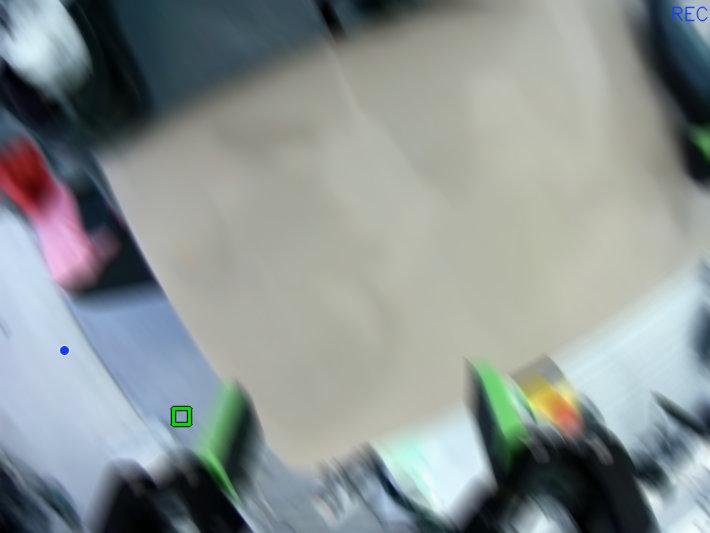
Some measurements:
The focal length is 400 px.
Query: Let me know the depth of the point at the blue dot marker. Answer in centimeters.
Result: 133.3 cm
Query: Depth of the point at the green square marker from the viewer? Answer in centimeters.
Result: 143.6 cm
